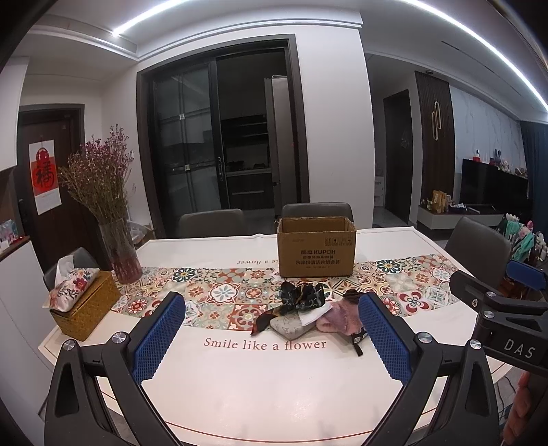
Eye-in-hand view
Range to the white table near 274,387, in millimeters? ~316 mm.
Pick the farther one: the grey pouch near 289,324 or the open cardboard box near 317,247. The open cardboard box.
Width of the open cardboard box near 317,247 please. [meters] ~0.229 m.
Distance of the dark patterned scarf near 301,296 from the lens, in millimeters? ~475 mm.
